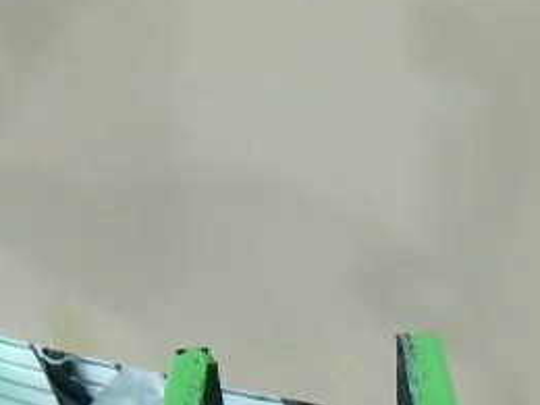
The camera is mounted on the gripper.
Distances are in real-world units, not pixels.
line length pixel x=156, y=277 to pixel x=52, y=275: 8.2 centimetres
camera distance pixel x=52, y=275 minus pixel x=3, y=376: -32.1 centimetres
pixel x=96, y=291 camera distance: 46.1 centimetres
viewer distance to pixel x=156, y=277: 43.5 centimetres
